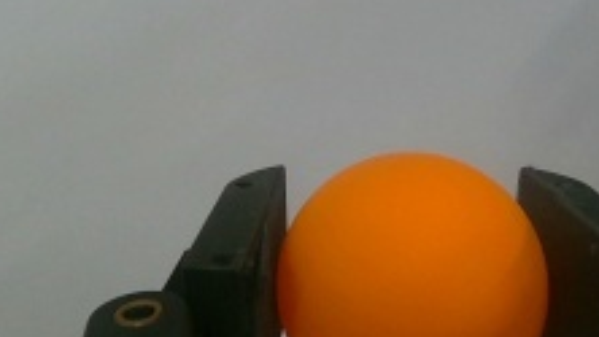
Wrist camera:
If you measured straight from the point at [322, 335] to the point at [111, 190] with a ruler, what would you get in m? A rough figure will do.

0.13

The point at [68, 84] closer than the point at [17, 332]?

No.

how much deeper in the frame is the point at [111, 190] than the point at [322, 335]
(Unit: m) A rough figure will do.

0.11

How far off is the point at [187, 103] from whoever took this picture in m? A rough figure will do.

0.22

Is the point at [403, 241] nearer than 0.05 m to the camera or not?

No.

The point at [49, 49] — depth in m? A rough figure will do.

0.22

